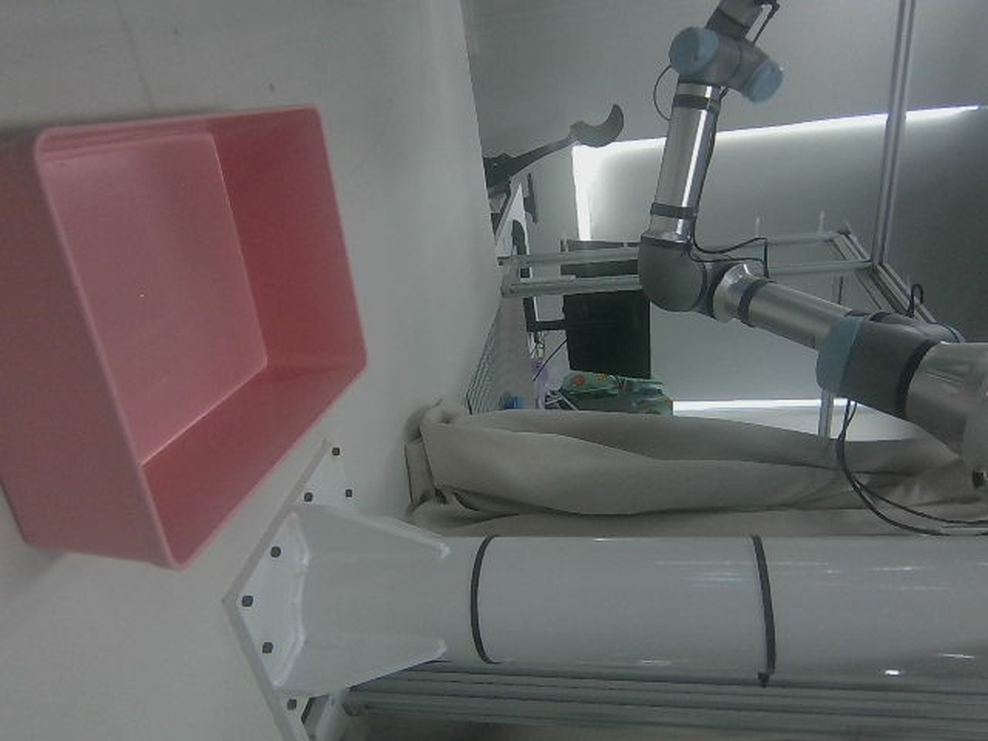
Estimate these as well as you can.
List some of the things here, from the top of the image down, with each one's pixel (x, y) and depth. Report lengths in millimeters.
- pink plastic bin: [178, 307]; 570 mm
- beige fabric sheet: [530, 473]; 1046 mm

